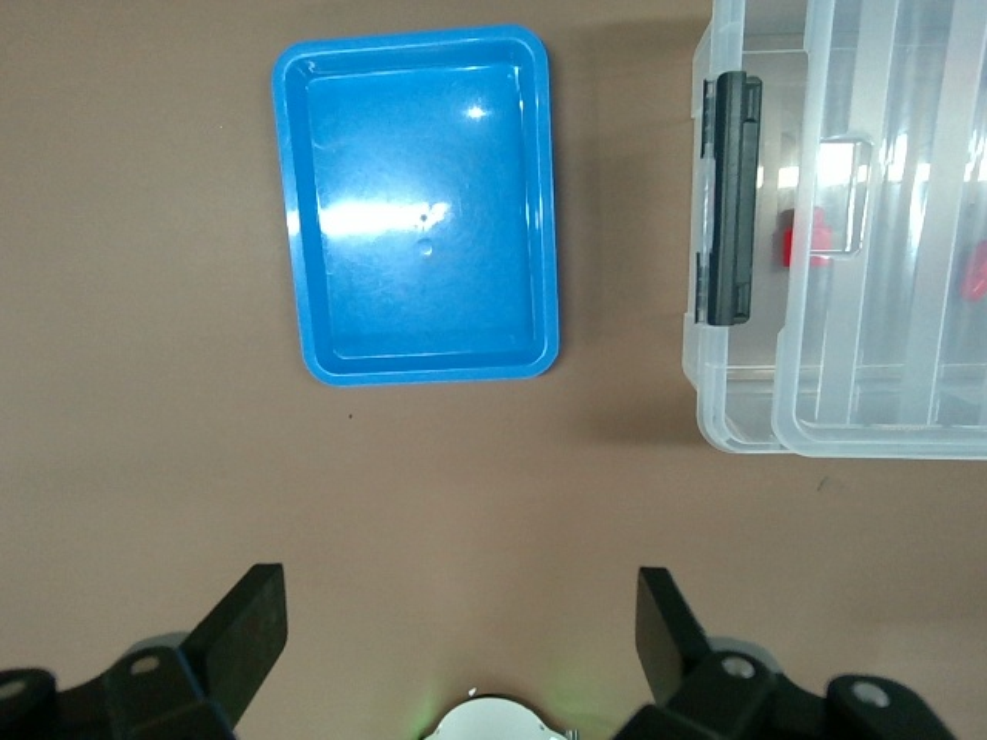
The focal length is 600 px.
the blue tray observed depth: 59.3 cm
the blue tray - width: 26.2 cm
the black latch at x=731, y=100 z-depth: 41.8 cm
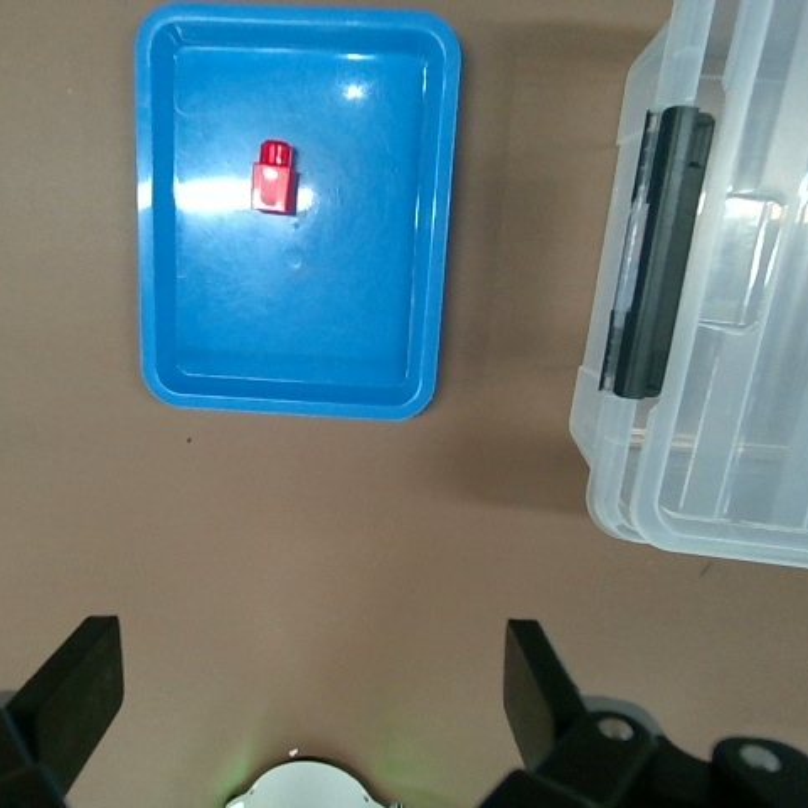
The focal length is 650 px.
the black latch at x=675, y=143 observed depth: 39.0 cm
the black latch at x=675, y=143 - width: 3.8 cm
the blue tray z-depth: 59.4 cm
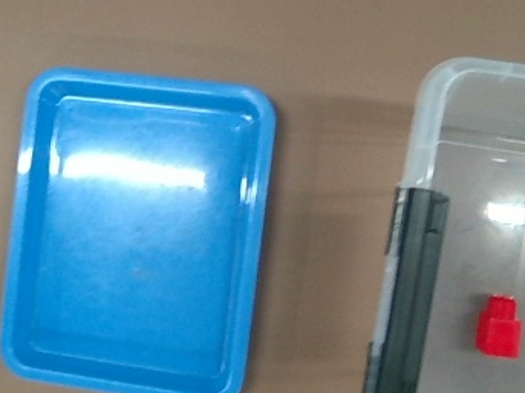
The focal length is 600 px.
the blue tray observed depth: 63.6 cm
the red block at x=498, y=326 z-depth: 56.3 cm
